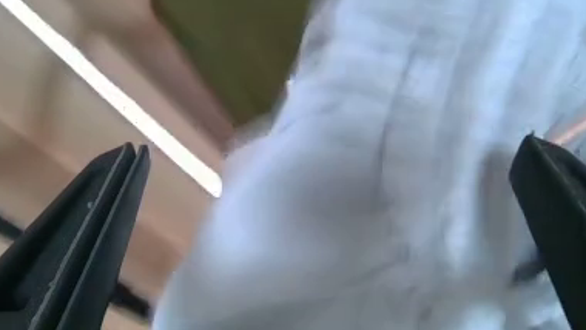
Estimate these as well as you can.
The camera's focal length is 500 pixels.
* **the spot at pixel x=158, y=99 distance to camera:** 0.626 meters
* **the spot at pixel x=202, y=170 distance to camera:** 0.731 meters
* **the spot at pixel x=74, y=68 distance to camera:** 0.566 meters
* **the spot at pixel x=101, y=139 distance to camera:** 0.656 meters
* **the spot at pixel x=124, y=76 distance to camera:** 0.591 meters
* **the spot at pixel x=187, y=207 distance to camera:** 0.787 meters
